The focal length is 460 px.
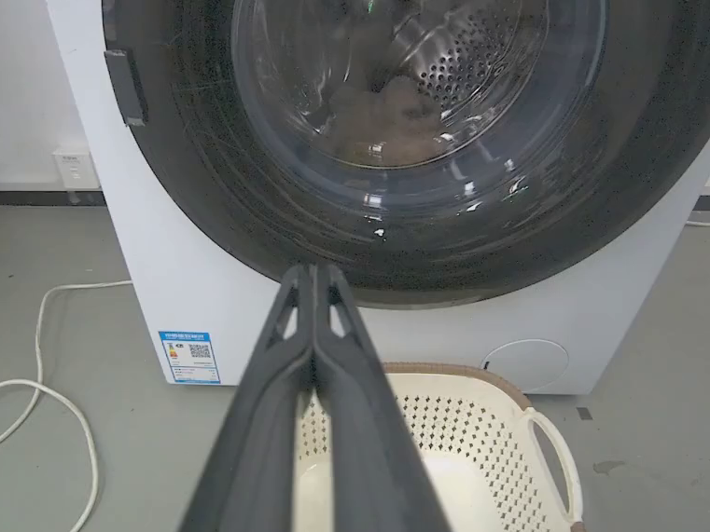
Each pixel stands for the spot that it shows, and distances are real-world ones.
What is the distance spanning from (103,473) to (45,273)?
1.672 feet

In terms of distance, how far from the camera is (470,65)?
1.385 ft

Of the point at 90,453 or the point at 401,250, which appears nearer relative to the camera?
the point at 401,250

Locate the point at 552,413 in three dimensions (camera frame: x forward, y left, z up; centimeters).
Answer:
(68.4, -28.4, -21.3)

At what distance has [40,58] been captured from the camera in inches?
34.34

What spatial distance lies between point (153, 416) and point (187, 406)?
0.050m

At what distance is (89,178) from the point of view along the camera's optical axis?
3.363ft

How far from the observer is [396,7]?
389 mm

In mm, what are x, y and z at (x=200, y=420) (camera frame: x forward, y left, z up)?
(643, 221, -222)

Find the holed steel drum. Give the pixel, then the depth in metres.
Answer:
(464, 56), 0.417 metres

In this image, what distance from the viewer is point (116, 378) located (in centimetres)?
69.6

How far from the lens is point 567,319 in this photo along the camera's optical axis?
571 millimetres

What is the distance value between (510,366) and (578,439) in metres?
0.148

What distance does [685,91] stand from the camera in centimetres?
35.7

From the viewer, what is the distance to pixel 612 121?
38.4 centimetres

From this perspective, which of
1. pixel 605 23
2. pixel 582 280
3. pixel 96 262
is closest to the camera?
pixel 605 23

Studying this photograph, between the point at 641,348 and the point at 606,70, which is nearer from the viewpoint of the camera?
the point at 606,70

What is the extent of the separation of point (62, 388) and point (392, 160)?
612mm
